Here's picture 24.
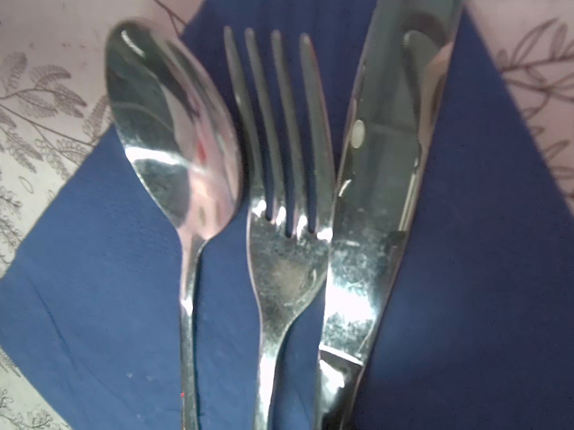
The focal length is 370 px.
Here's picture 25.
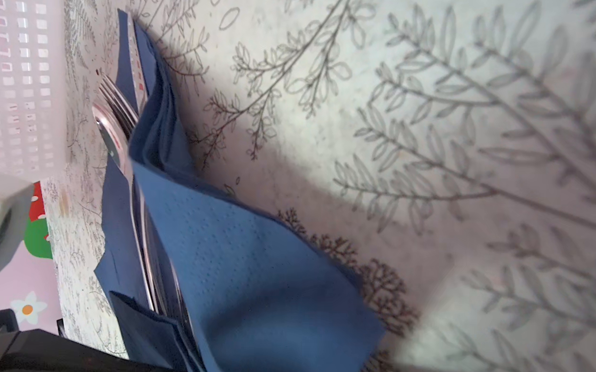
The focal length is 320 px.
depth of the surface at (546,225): 6 cm
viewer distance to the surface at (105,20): 19 cm
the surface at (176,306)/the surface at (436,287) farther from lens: The surface at (176,306)
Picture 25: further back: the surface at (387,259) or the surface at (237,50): The surface at (237,50)
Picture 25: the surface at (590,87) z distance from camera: 6 cm
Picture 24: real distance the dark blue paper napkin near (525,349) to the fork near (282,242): 6 cm
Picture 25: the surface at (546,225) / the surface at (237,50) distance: 9 cm
